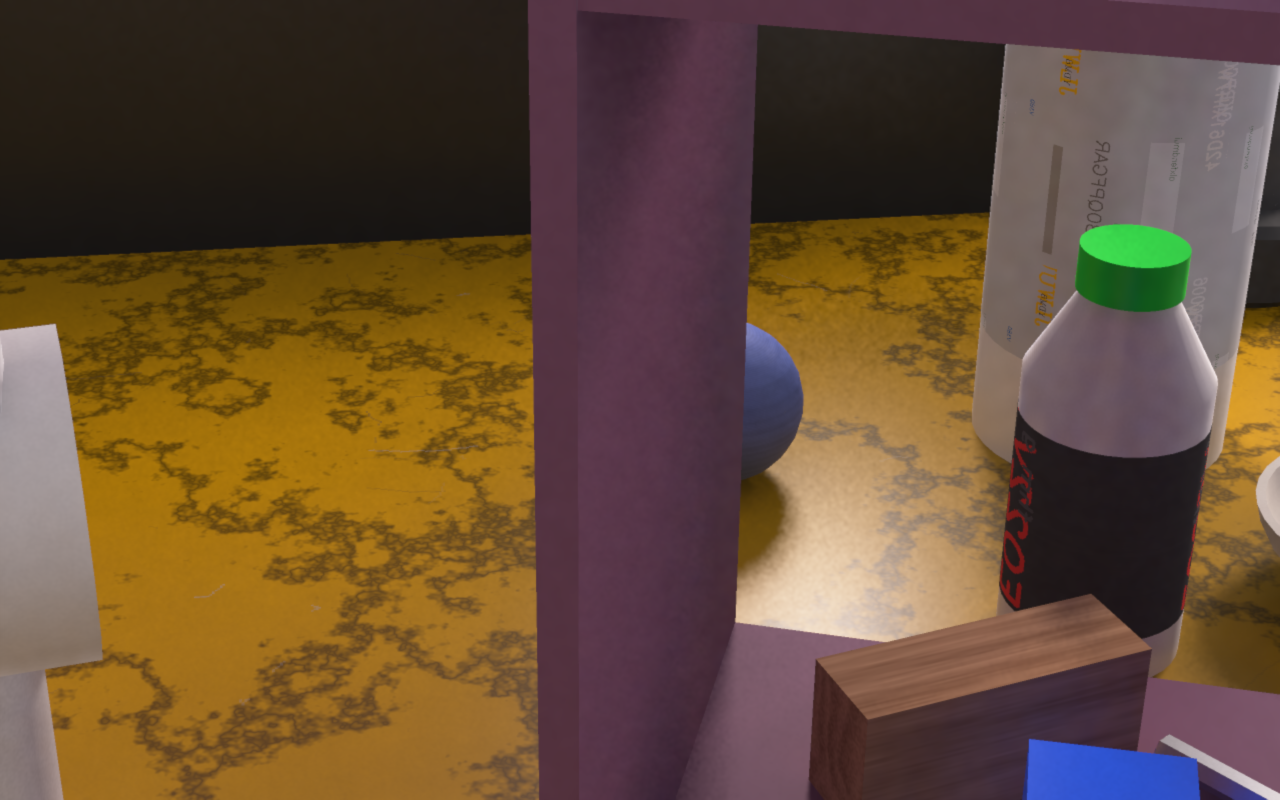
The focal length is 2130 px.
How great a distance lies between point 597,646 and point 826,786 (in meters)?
0.142

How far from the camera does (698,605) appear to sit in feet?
1.826

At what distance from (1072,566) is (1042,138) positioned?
0.499 ft

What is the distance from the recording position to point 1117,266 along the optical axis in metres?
0.571

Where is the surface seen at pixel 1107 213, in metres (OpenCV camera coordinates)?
(0.148, -0.059, 0.676)

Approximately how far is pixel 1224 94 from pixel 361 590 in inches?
12.09

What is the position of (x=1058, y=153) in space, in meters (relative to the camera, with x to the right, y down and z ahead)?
(0.133, -0.078, 0.677)

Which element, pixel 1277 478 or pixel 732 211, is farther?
pixel 1277 478

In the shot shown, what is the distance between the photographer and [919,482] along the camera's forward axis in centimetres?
72.1

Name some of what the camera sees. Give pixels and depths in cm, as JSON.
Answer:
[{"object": "bottle", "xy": [1112, 442], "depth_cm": 58.1}]

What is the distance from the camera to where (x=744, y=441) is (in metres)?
0.691

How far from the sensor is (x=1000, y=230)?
71.2cm

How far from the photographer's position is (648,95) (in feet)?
1.382

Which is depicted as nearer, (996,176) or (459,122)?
(996,176)

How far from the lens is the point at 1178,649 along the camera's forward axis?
634mm

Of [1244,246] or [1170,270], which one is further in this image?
[1244,246]

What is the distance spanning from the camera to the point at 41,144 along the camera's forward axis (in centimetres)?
90.5

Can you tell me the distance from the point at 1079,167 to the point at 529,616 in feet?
0.732
